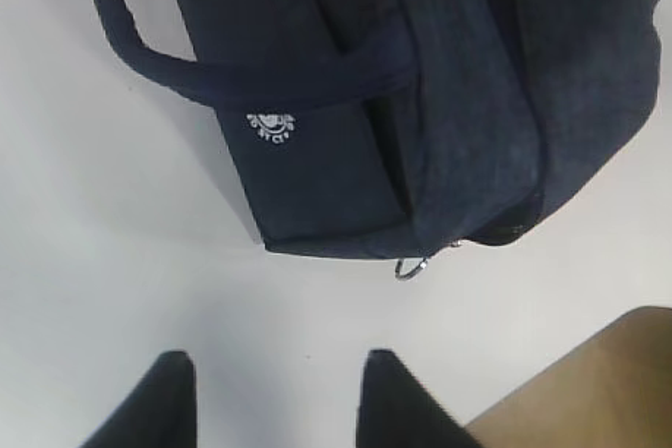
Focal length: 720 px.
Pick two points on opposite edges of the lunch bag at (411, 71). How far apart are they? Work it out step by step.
Real size ≈ 21.3 cm
Edges: (138, 71), (658, 71)
Size in pixels = 658 - 138 = 520 px
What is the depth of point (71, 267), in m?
0.403
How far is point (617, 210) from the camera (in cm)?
52.6
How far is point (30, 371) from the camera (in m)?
0.394
